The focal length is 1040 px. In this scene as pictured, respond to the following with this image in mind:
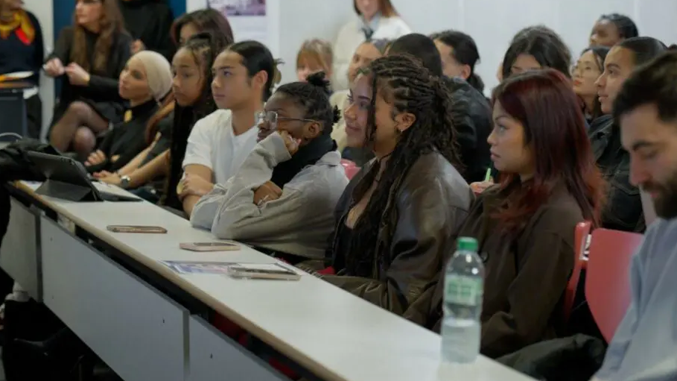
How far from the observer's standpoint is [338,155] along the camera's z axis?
3233 mm

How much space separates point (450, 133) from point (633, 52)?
2.81ft

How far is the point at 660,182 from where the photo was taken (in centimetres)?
167

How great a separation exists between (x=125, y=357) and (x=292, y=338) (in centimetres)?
113

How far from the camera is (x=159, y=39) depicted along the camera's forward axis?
726cm

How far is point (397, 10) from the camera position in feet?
24.9

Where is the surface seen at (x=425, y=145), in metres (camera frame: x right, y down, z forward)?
(0.23, -0.12, 2.75)

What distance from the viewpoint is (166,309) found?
8.39ft

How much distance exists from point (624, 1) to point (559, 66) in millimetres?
2657

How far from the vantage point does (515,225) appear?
2256 millimetres

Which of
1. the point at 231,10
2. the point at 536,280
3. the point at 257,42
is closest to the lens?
the point at 536,280

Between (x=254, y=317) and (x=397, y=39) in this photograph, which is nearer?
(x=254, y=317)

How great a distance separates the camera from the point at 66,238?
3.49 metres

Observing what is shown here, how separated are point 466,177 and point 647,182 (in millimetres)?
2329

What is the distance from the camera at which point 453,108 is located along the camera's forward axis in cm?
401

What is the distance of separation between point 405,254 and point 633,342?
844 mm

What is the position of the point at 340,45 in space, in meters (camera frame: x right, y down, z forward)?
(0.02, -1.00, 7.19)

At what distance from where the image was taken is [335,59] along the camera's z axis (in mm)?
7243

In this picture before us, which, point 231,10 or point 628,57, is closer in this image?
point 628,57

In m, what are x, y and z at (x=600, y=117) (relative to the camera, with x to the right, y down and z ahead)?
(0.90, -0.25, 3.59)

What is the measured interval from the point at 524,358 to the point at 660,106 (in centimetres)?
55

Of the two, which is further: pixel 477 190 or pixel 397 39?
pixel 397 39

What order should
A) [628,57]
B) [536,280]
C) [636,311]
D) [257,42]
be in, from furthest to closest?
[257,42] → [628,57] → [536,280] → [636,311]
